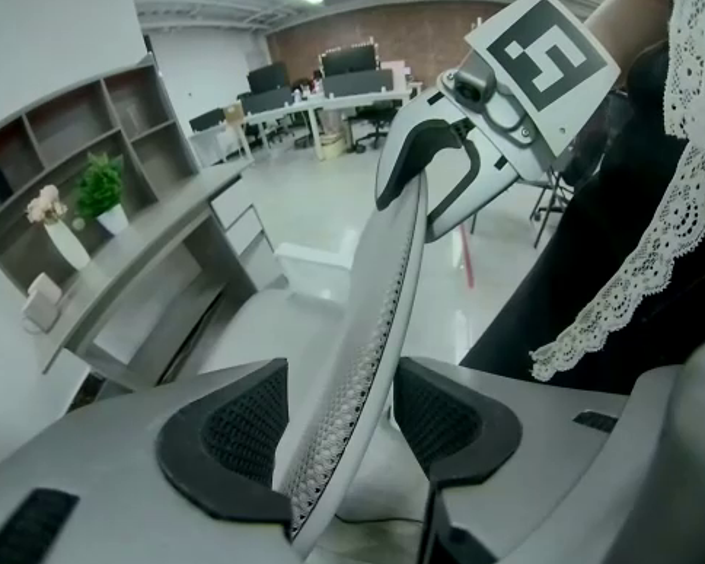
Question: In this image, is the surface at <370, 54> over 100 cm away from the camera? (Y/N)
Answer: Y

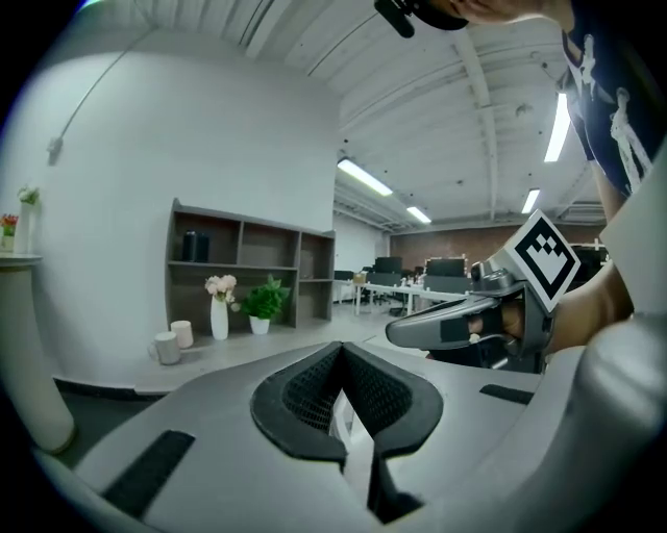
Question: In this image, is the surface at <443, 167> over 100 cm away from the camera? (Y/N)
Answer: Y

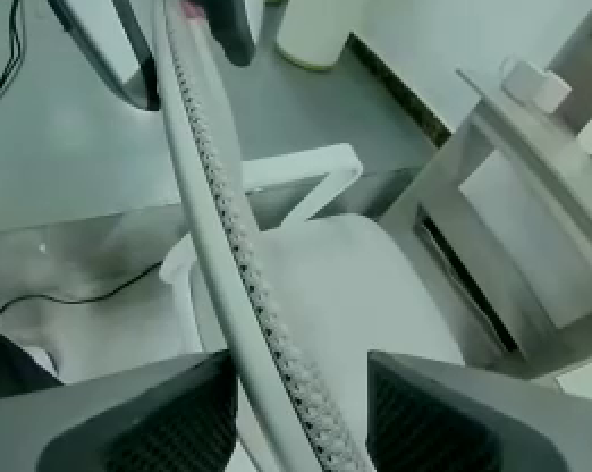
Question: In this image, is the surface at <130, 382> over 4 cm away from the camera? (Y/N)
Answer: Y

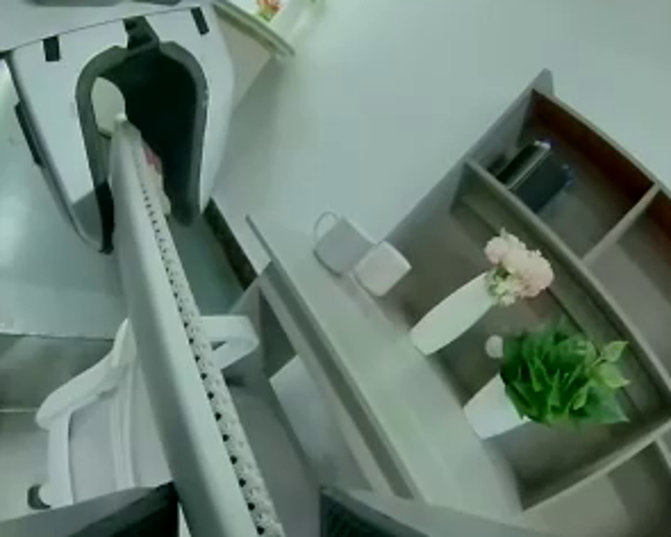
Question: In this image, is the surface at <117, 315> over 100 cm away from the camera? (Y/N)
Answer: N

